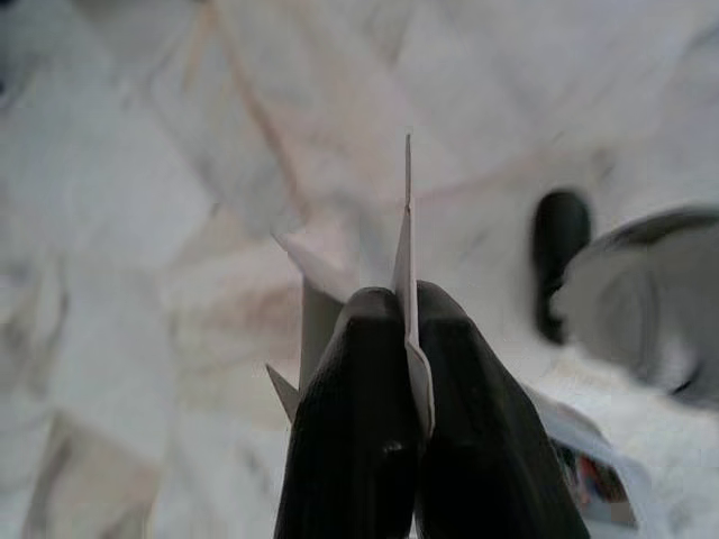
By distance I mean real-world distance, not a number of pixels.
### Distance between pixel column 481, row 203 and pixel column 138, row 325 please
About 63.0cm apart.

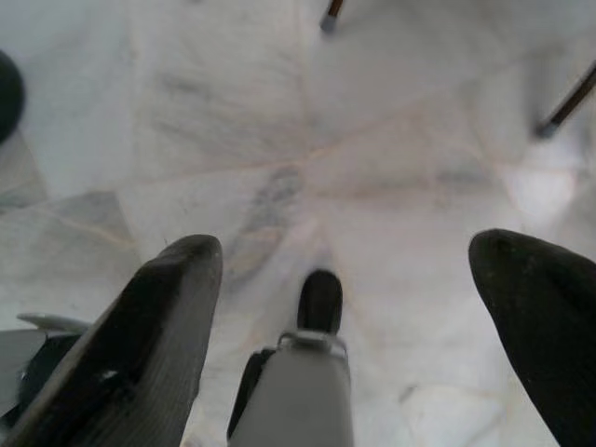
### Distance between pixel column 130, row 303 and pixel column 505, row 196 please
About 68.2cm apart.

